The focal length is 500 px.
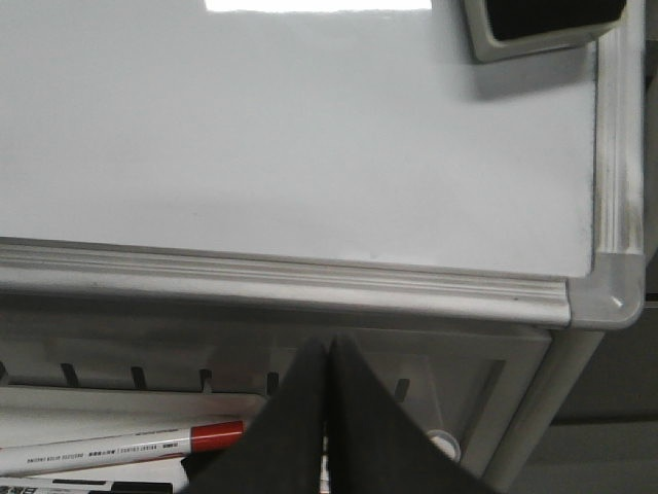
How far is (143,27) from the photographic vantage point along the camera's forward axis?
201 mm

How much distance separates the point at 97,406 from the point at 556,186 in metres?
0.281

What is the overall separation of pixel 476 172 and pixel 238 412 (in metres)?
0.207

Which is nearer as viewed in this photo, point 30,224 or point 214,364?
point 30,224

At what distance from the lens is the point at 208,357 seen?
28.9cm

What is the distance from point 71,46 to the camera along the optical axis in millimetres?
199

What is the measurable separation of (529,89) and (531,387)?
164mm

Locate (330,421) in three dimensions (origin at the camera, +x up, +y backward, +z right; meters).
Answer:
(-0.035, -0.096, 0.000)

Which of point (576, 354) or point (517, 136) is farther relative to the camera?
point (576, 354)

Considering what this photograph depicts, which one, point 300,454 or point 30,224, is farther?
point 30,224

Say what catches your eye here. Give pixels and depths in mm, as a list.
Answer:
- red-capped marker [114, 446]: 292 mm

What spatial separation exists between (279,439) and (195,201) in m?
0.138

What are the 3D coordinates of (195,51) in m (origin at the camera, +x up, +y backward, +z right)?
(0.073, -0.202, -0.055)

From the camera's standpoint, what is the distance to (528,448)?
1.018ft

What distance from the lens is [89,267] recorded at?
190mm

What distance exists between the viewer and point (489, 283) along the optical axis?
0.199 m

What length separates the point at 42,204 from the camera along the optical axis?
0.193 metres

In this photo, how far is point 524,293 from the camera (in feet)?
0.654
